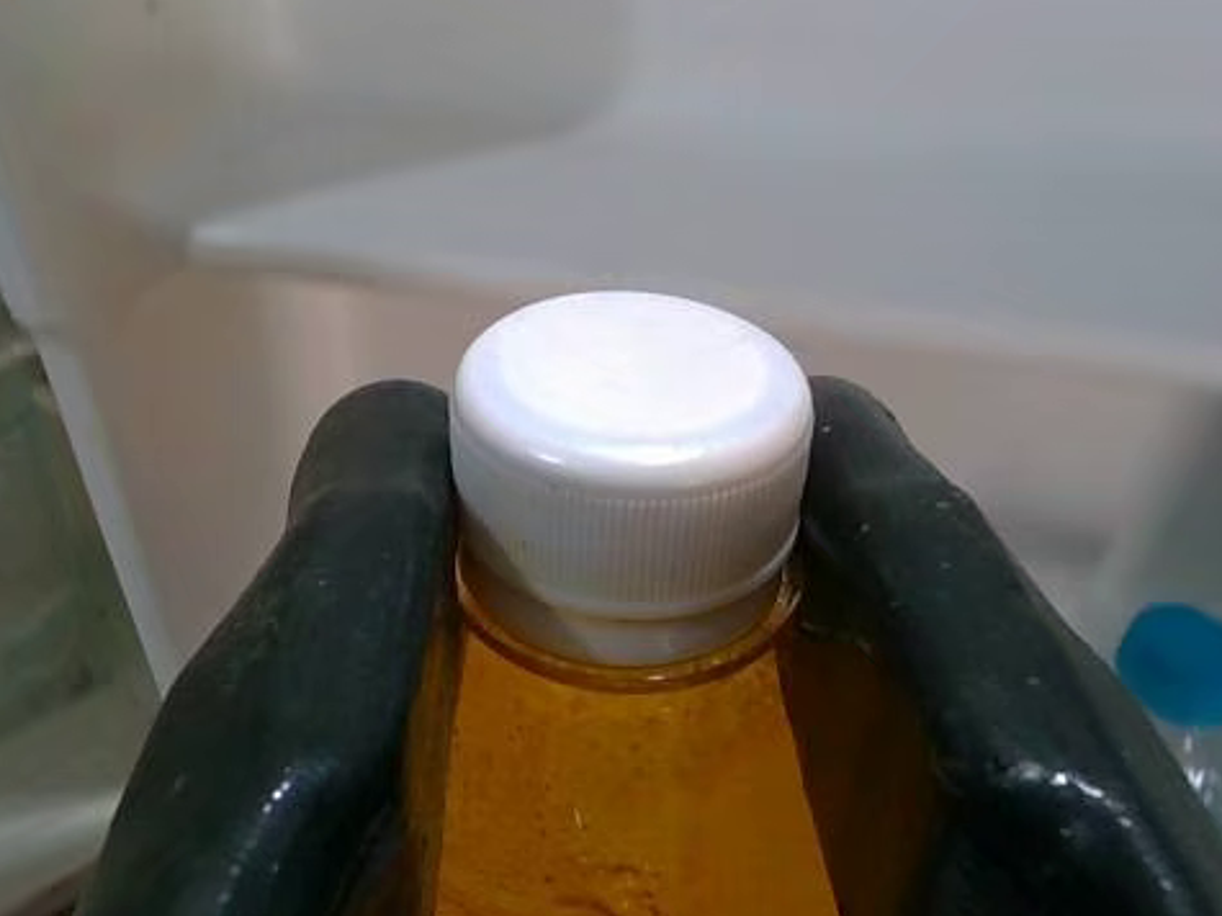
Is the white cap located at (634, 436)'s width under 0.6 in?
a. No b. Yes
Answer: a.
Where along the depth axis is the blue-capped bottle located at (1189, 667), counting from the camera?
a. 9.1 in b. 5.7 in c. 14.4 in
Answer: a.
